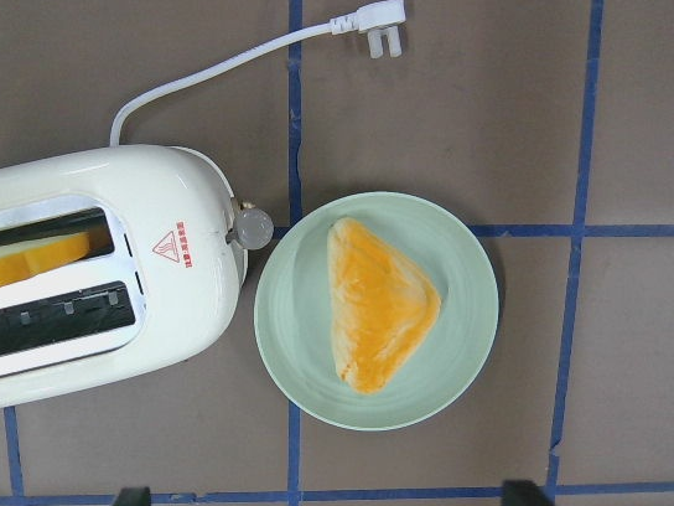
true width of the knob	2.4 cm.
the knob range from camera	33.5 cm.
